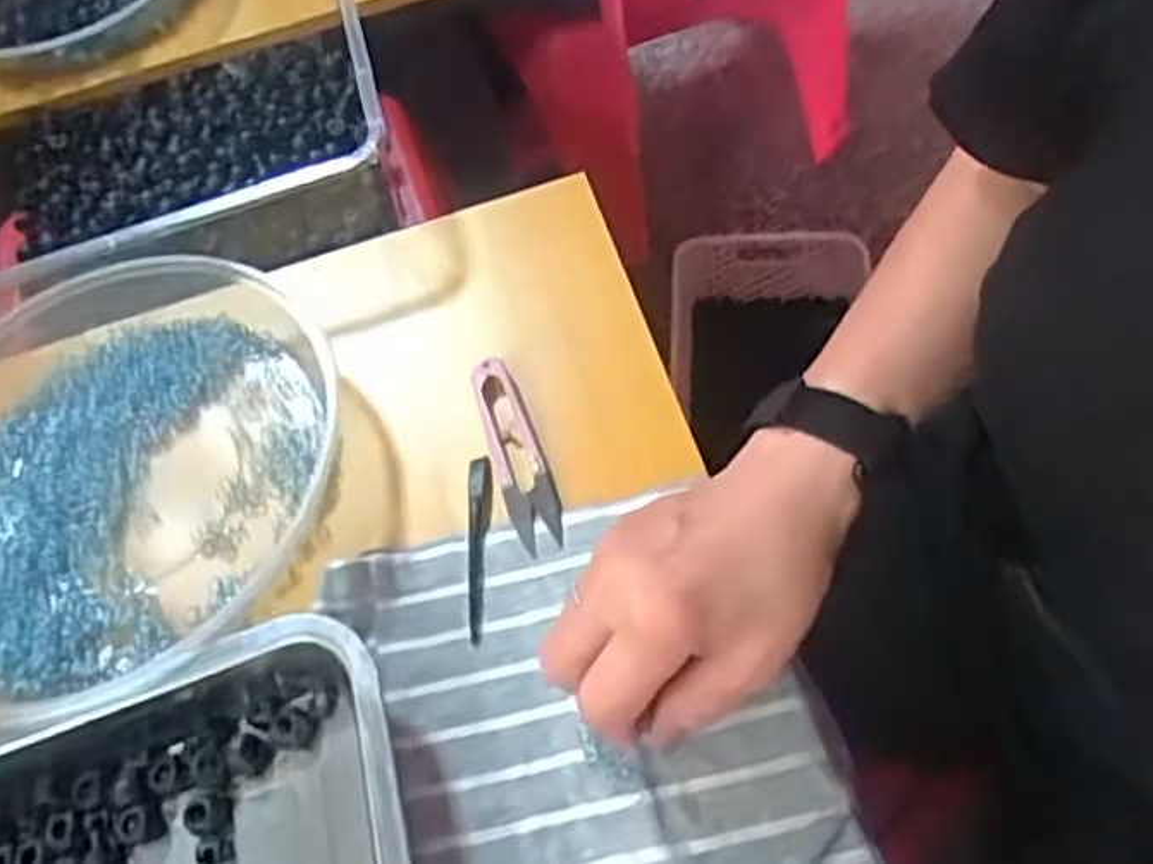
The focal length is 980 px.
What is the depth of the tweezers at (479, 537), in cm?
45.1
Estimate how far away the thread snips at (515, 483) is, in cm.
47.3
